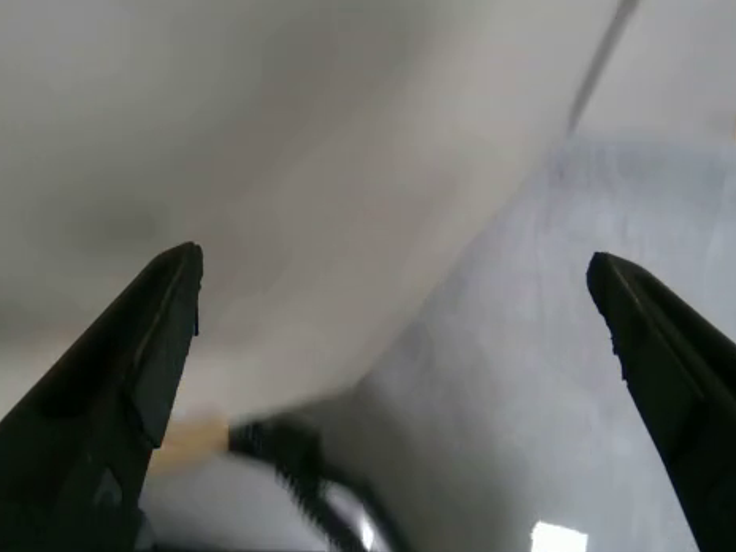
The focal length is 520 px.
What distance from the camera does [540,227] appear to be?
704 millimetres

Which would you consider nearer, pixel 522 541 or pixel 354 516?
pixel 354 516

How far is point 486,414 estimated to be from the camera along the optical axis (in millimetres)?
680

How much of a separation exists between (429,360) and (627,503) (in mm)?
296

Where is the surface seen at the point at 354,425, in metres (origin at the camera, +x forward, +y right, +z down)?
(0.710, -0.019, 0.206)

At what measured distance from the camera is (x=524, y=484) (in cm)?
66.0

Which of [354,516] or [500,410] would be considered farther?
[500,410]

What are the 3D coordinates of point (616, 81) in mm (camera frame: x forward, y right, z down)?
(505, 241, -189)

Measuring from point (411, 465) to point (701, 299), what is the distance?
429 millimetres

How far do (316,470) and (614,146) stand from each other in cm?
56.8

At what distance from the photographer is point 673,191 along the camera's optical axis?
2.235 feet

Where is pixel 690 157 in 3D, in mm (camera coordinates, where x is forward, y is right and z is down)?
(685, 425, -156)

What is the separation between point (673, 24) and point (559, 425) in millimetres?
464

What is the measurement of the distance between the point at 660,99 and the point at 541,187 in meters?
0.207

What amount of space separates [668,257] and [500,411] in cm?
29.4

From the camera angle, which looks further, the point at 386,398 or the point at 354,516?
the point at 386,398

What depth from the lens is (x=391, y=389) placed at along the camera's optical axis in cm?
70.7

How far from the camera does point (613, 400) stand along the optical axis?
2.149 ft

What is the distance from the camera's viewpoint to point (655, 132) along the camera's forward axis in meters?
0.583

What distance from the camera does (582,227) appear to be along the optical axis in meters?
0.693

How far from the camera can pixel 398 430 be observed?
2.291ft
